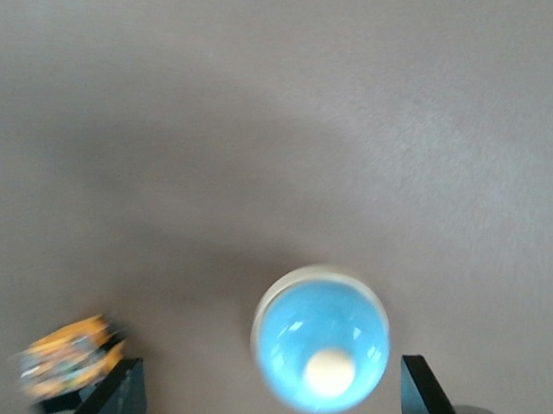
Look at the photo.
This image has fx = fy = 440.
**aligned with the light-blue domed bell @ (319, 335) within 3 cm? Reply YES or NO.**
YES

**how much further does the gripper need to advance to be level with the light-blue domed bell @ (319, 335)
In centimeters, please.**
Roughly 1.6 cm.

